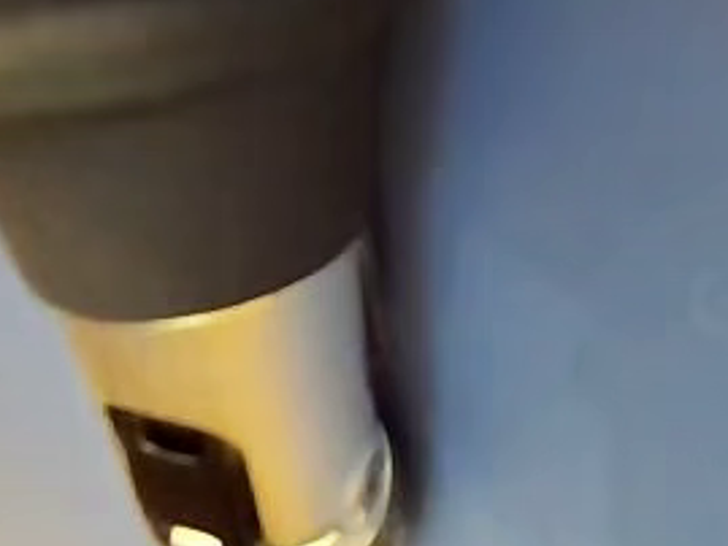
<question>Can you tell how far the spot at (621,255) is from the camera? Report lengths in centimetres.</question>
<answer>The spot at (621,255) sits about 9.0 cm away.</answer>
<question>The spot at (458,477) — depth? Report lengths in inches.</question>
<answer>It's about 4.8 in away.</answer>
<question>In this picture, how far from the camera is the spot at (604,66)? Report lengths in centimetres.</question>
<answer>Looks like 7.7 cm.</answer>
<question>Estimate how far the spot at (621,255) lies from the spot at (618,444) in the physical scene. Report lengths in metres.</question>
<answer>Somewhere around 0.028 m.</answer>
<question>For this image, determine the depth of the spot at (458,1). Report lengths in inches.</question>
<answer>Depth: 2.9 in.</answer>
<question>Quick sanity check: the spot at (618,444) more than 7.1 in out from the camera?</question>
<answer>no</answer>
